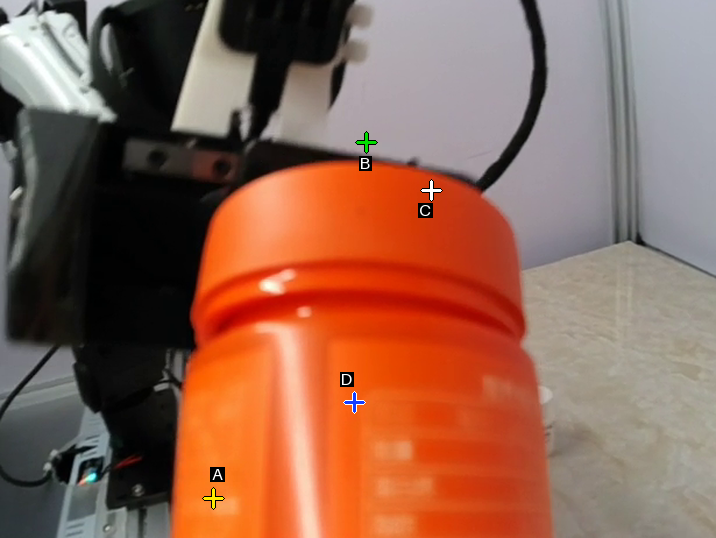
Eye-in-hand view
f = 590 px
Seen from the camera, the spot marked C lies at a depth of eight centimetres.
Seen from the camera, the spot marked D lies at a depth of six centimetres.
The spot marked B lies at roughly eighty centimetres from the camera.
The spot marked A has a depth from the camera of six centimetres.
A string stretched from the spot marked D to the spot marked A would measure two centimetres.
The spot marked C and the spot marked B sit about seventy-four centimetres from each other.
